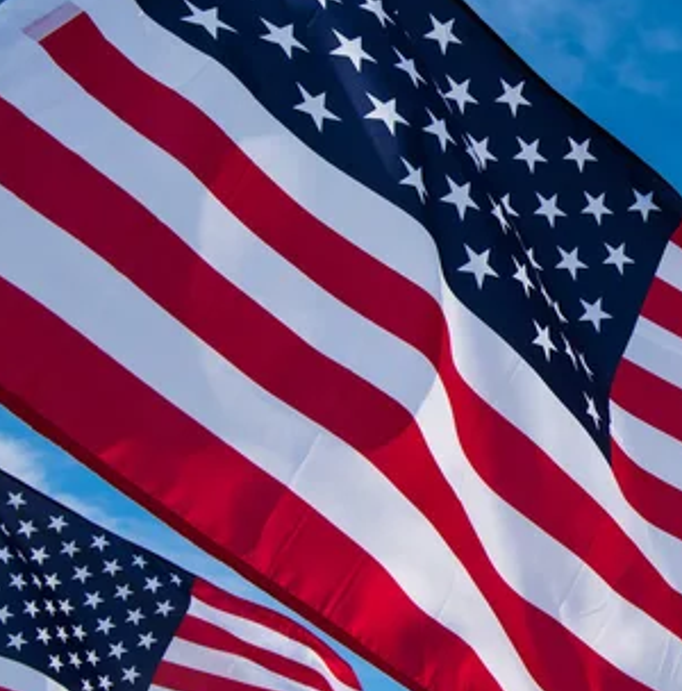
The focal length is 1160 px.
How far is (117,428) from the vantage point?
4272 millimetres

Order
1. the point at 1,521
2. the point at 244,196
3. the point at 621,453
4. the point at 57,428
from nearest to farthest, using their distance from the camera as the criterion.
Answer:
1. the point at 57,428
2. the point at 244,196
3. the point at 621,453
4. the point at 1,521

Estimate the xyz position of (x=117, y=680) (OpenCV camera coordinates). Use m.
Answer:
(-2.12, 3.20, 11.32)

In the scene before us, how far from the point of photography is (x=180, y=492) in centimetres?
432

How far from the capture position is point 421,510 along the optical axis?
500 centimetres

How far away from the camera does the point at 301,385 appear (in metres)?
4.81

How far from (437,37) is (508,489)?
8.10ft

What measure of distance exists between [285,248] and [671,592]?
2737mm

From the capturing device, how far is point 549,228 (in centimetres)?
643

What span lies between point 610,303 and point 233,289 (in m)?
2.69

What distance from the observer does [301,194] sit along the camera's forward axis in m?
5.18

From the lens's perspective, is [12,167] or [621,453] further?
[621,453]

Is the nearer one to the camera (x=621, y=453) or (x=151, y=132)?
(x=151, y=132)

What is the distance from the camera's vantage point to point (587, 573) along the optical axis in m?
5.55

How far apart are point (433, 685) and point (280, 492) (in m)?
1.03

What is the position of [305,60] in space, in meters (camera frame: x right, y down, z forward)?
(-0.16, -1.33, 5.45)

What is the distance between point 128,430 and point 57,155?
3.57 feet

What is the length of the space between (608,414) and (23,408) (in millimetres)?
3359

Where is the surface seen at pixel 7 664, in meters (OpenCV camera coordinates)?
(-3.06, 2.96, 11.09)

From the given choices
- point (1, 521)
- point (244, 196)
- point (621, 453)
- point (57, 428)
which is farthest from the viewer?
point (1, 521)

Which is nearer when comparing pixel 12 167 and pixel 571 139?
pixel 12 167

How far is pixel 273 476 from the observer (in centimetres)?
458

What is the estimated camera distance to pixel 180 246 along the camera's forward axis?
15.5ft
